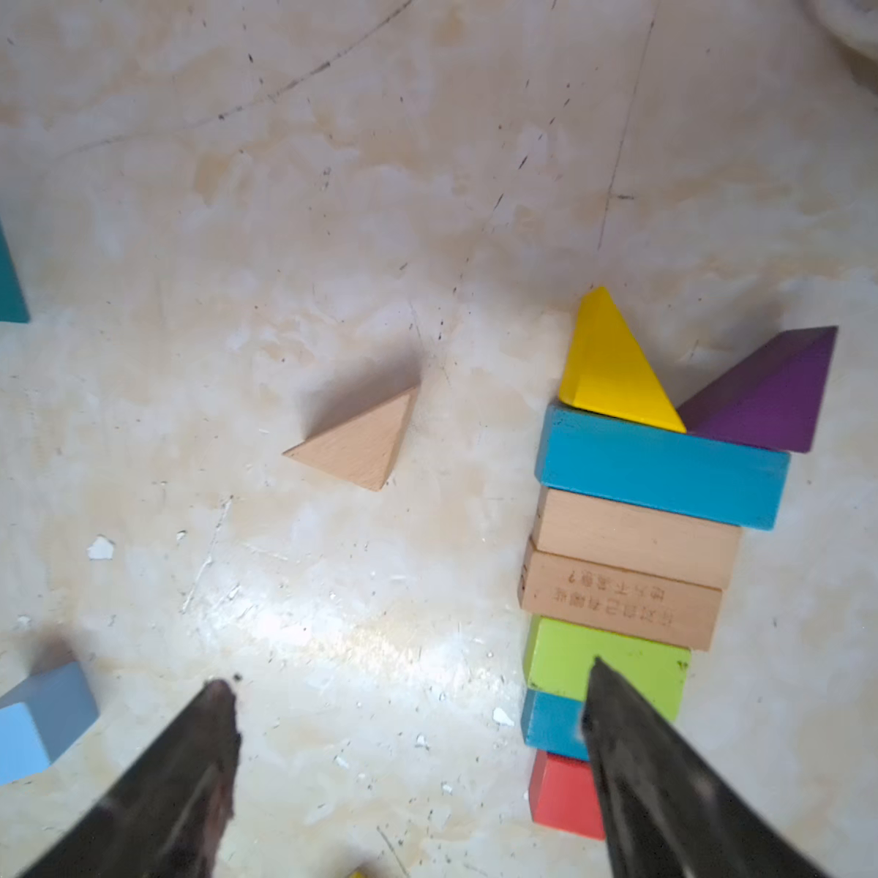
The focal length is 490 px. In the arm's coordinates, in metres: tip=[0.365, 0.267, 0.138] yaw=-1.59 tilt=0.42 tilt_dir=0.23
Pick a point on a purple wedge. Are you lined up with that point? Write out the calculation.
Purple wedge: pixel (774, 394)
Where the gripper would land: (446, 533)
Offset right in the image ≈ 0.116 m
Offset up in the image ≈ 0.058 m
Image right, in the arm's axes = (cos(yaw), sin(yaw)) = (cos(-1.59), sin(-1.59)) = (-0.019, -1.000)
Image up, in the arm's axes = (-sin(yaw), cos(yaw)) = (1.000, -0.019)
Move = offset right × image right + offset up × image up = 0.116 × (-0.019, -1.000) + 0.058 × (1.000, -0.019) = (0.056, -0.117) m
New position = tip + move = (0.365, 0.267) + (0.056, -0.117) = (0.421, 0.150) m
Distance to move = √(0.056² + (-0.117)²) = 0.130 m
Lined up (within 0.02 m)? 0.130 ≥ 0.02, so no
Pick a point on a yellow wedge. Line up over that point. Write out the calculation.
Yellow wedge: pixel (609, 366)
Where the gripper would land: (446, 533)
Offset right in the image ≈ 0.059 m
Offset up in the image ≈ 0.066 m
Image right, in the arm's axes = (cos(yaw), sin(yaw)) = (cos(-1.59), sin(-1.59)) = (-0.019, -1.000)
Image up, in the arm's axes = (-sin(yaw), cos(yaw)) = (1.000, -0.019)
Move = offset right × image right + offset up × image up = 0.059 × (-0.019, -1.000) + 0.066 × (1.000, -0.019) = (0.065, -0.060) m
New position = tip + move = (0.365, 0.267) + (0.065, -0.060) = (0.430, 0.207) m
Distance to move = √(0.065² + (-0.060)²) = 0.088 m
Lined up before the move (within 0.02 m)? 0.088 ≥ 0.02, so no
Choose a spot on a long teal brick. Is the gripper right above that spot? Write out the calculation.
Long teal brick: pixel (661, 476)
Where the gripper would land: (446, 533)
Offset right in the image ≈ 0.082 m
Offset up in the image ≈ 0.028 m
Image right, in the arm's axes = (cos(yaw), sin(yaw)) = (cos(-1.59), sin(-1.59)) = (-0.019, -1.000)
Image up, in the arm's axes = (-sin(yaw), cos(yaw)) = (1.000, -0.019)
Move = offset right × image right + offset up × image up = 0.082 × (-0.019, -1.000) + 0.028 × (1.000, -0.019) = (0.026, -0.083) m
New position = tip + move = (0.365, 0.267) + (0.026, -0.083) = (0.391, 0.184) m
Distance to move = √(0.026² + (-0.083)²) = 0.087 m
Lined up (within 0.02 m)? 0.087 ≥ 0.02, so no
